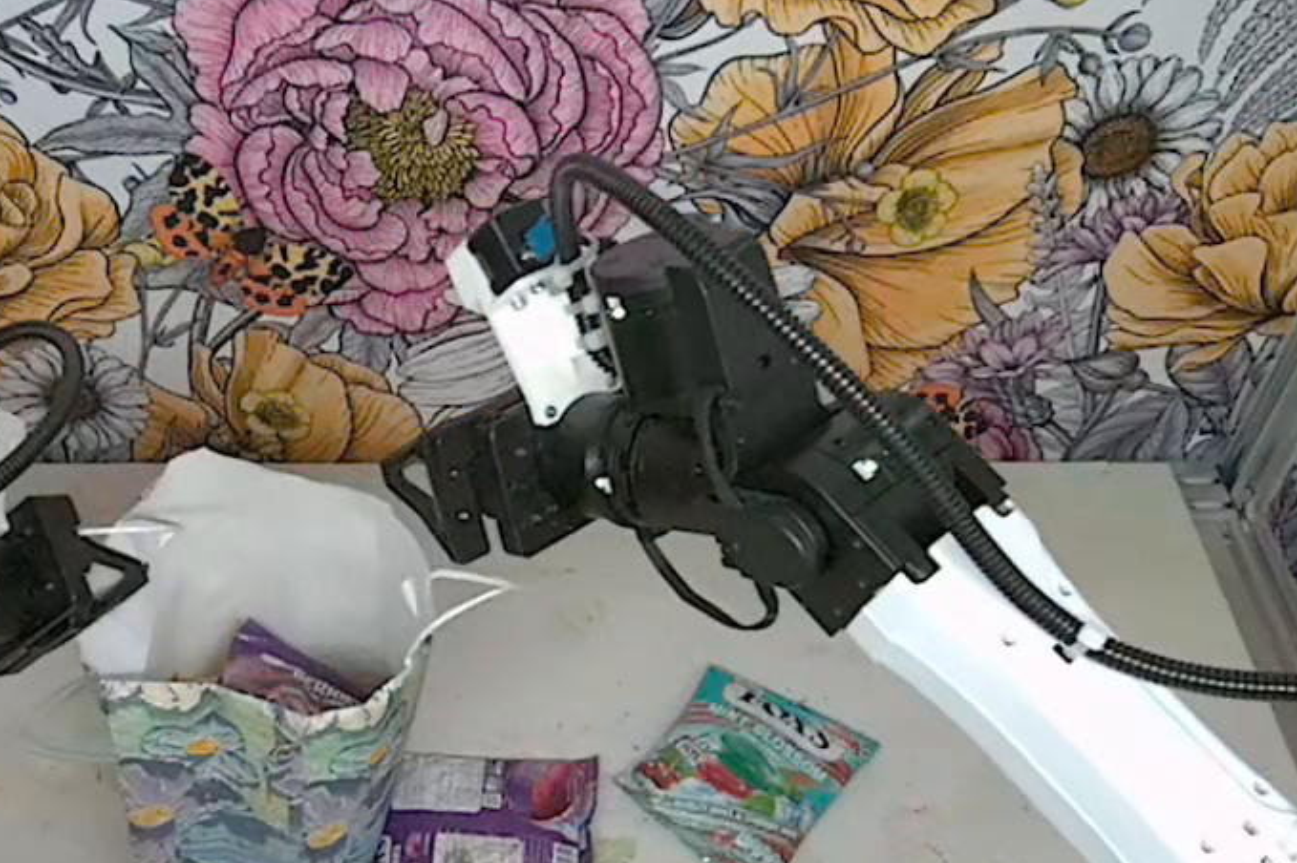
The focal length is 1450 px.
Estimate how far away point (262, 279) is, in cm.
112.7
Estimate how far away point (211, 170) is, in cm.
105.7
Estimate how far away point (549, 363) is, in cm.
64.8
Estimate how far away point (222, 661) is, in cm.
97.5
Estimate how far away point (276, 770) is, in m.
0.805
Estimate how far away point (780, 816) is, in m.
0.997
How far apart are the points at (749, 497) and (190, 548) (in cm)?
46.2
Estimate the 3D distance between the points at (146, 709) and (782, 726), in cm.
47.3
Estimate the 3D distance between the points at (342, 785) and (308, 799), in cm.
2.1
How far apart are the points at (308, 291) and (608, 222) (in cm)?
23.9
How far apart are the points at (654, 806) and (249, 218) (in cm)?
52.7
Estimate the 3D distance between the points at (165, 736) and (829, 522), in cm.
42.1
